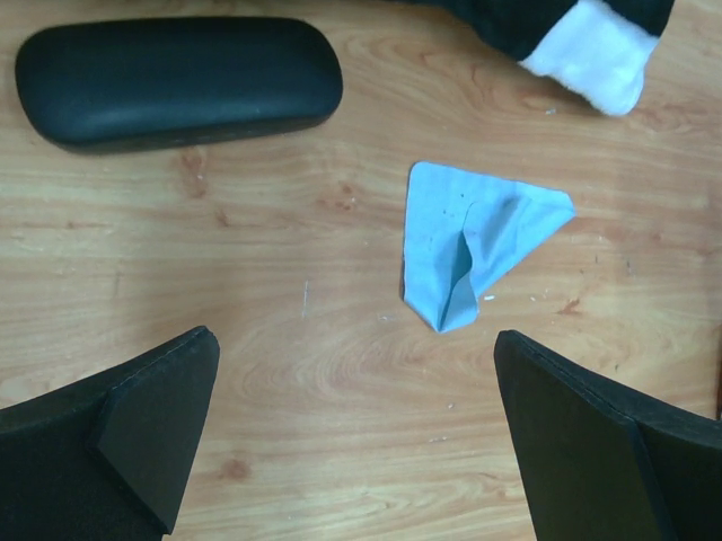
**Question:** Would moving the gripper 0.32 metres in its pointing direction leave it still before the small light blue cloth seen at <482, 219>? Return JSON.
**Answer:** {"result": false}

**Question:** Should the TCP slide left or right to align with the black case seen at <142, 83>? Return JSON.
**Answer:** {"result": "left"}

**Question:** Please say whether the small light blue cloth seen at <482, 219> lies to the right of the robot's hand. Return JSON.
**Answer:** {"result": true}

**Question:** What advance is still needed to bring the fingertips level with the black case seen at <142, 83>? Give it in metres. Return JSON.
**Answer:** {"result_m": 0.134}

